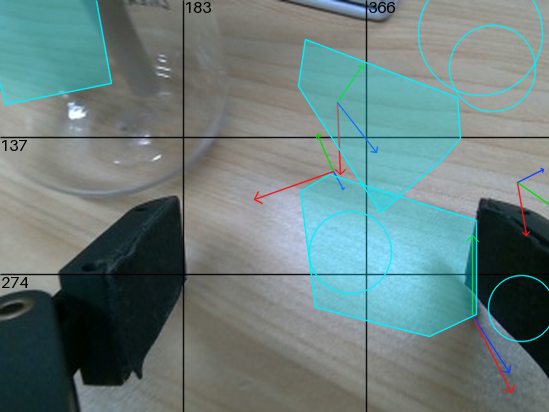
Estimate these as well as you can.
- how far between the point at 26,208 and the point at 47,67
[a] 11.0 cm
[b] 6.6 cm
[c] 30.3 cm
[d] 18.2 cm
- b
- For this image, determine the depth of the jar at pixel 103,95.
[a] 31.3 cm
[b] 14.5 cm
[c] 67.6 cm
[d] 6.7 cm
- b
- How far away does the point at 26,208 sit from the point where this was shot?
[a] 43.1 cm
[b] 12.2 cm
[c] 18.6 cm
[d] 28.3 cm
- b
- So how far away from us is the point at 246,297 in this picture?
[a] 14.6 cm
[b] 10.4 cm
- b
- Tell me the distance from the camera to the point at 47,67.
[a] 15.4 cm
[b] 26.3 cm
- a
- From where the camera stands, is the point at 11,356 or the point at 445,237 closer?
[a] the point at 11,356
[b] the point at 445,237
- a
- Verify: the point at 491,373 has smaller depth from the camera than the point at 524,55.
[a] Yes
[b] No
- a
